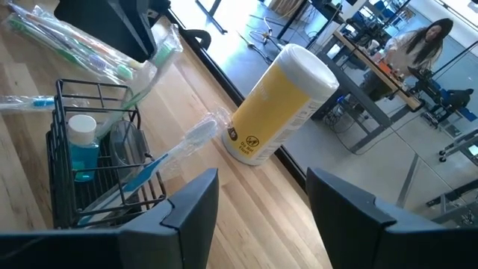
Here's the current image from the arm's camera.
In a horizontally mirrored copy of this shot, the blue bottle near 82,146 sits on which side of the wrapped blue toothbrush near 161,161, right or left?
right
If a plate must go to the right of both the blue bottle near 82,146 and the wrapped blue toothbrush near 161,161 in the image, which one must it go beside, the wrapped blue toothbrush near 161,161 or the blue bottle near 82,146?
the wrapped blue toothbrush
